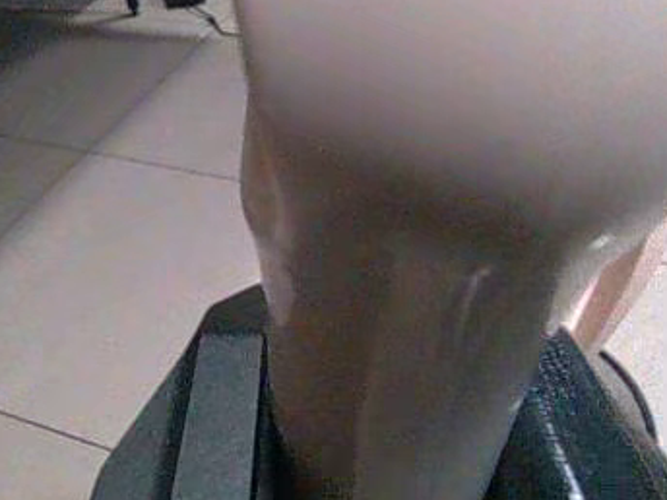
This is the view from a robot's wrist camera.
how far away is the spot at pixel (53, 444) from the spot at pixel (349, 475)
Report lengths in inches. 35.3 in.
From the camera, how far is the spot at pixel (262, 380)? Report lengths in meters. 0.069 m.
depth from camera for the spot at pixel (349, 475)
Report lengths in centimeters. 6.4 cm.
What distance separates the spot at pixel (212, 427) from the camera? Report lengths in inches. 2.5 in.
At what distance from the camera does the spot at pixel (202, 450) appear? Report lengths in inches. 2.5 in.
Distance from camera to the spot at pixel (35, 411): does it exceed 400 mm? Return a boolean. True
